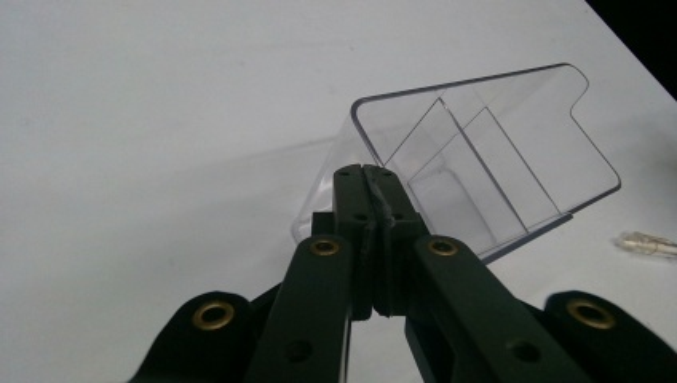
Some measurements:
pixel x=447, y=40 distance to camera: 31.9 centimeters.
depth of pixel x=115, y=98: 19.7 centimeters.
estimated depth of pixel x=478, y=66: 31.7 centimeters.
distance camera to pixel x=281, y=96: 23.3 centimeters.
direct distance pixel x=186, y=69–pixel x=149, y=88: 2.7 centimeters.
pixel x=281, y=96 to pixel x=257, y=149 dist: 4.6 centimeters.
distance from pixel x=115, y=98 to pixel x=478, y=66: 28.9 centimeters.
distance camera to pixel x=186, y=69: 22.0 centimeters.
